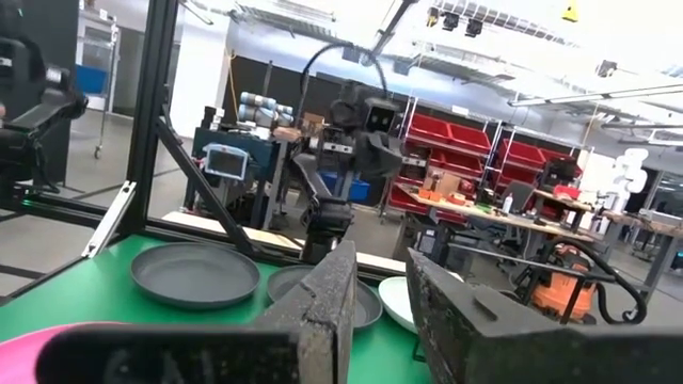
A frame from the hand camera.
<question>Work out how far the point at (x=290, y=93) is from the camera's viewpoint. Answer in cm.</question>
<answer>355.9 centimetres</answer>
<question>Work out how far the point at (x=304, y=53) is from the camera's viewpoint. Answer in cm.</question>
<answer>418.8 centimetres</answer>
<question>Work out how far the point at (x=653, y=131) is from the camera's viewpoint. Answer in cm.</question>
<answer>441.6 centimetres</answer>
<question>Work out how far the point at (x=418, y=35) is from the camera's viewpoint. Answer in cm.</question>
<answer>384.7 centimetres</answer>
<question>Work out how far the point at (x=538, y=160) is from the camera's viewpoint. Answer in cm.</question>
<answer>358.7 centimetres</answer>
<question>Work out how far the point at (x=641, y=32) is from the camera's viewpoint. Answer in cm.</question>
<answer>309.3 centimetres</answer>
